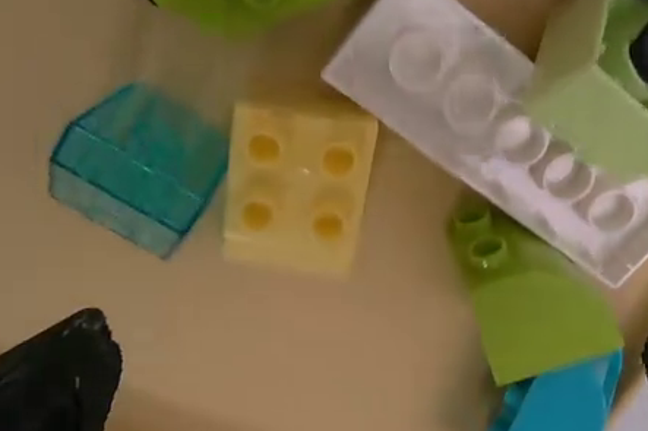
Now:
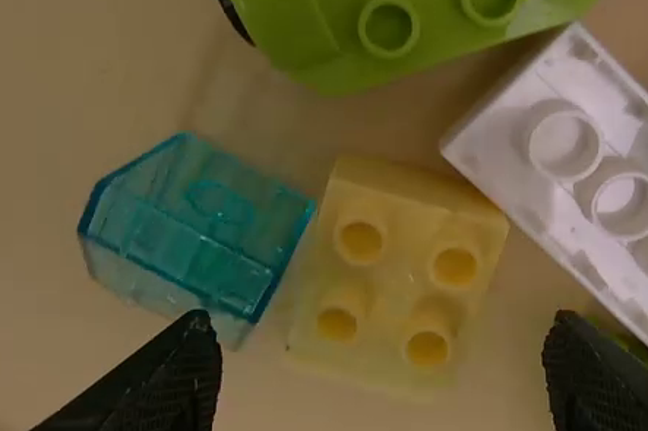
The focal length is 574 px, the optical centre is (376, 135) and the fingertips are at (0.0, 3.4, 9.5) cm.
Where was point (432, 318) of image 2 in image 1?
[328, 203]
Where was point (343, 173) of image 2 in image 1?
[244, 100]
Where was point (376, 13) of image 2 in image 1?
out of view
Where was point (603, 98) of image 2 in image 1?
[442, 23]
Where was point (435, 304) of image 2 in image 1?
[329, 192]
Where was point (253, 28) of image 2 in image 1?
out of view
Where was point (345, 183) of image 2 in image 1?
[247, 108]
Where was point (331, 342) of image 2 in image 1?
[255, 229]
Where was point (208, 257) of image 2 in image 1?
[147, 182]
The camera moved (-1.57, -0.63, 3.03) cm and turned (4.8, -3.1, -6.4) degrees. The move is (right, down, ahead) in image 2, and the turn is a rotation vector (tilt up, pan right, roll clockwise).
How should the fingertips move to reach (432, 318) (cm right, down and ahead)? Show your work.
Same point in image 1: (328, 203)
Lens distortion: small
Without the rotation = (328, 203) rotated by (-4.8, 3.1, 6.4) degrees = (349, 248)
Shift in x = 349 − 432 = -83 px
Pixels from centre = 349 − 376 = -27 px
Depth = (focal length × move right − pixels from centre × move ahead) ÷ shift = (574 × (-1.57) − (-27) × 3.03) ÷ (-83) = (-901.18 − (-81.81)) ÷ (-83) = -819.37 ÷ (-83) = 9.9 cm
Right of the camera = (x − centre x) × depth ÷ focal length = (432 − 376) × 9.9 ÷ 574 = 1.0 cm
Down from the camera = (y − centre y) × depth ÷ focal length = (318 − 135) × 9.9 ÷ 574 = 3.2 cm
From the fingertips = (right, down, depth) − fingertips = (1.0, 3.2, 9.9) − (0.0, 3.4, 9.5) = (1.0, -0.2, 0.4) cm
Between the fingers? yes
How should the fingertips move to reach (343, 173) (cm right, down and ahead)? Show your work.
Same point in image 1: (244, 100)
Lens distortion: small
Without the rotation = (244, 100) rotated by (-4.8, 3.1, 6.4) degrees = (279, 136)
Shift in x = 279 − 343 = -64 px
Pixels from centre = 279 − 376 = -97 px
Depth = (focal length × move right − pixels from centre × move ahead) ÷ shift = (574 × (-1.57) − (-97) × 3.03) ÷ (-64) = (-901.18 − (-293.91)) ÷ (-64) = -607.27 ÷ (-64) = 9.5 cm
Right of the camera = (x − centre x) × depth ÷ focal length = (343 − 376) × 9.5 ÷ 574 = -0.5 cm
Down from the camera = (y − centre y) × depth ÷ focal length = (173 − 135) × 9.5 ÷ 574 = 0.6 cm
From the fingertips = (right, down, depth) − fingertips = (-0.5, 0.6, 9.5) − (0.0, 3.4, 9.5) = (-0.5, -2.8, 0.0) cm
Between the fingers? no
